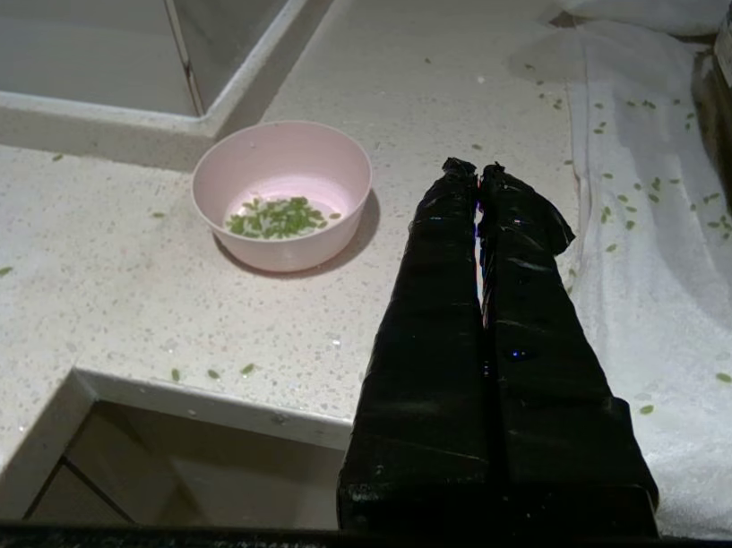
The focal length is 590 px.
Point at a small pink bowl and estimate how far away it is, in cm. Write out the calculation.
Pixel: (281, 158)
Endpoints: (193, 196), (366, 196)
Span in the image = 366 − 193 = 173 px
Real span ≈ 11.8 cm
Distance = focal length × real span / span in the image = 590 × 11.8 / 173 = 40.2 cm
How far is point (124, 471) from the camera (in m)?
0.44
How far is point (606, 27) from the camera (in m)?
0.62
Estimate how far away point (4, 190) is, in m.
0.44
